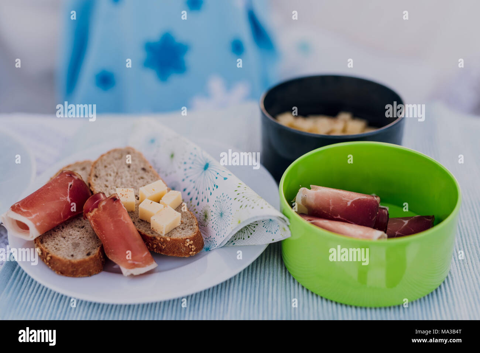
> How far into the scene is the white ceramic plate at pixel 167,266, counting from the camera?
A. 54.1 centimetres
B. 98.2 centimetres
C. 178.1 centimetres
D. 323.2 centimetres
A. 54.1 centimetres
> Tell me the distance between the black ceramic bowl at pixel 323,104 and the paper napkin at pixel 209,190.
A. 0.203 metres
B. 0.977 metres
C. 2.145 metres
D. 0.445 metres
A. 0.203 metres
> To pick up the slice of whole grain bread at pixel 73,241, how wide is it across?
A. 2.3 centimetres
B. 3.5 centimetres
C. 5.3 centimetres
C. 5.3 centimetres
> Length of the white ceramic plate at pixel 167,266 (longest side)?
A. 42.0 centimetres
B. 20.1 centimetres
B. 20.1 centimetres
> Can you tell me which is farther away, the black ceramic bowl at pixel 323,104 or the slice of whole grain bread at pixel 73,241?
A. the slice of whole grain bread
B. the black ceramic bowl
B. the black ceramic bowl
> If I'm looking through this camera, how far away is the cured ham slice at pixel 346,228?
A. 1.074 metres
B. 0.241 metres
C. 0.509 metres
C. 0.509 metres
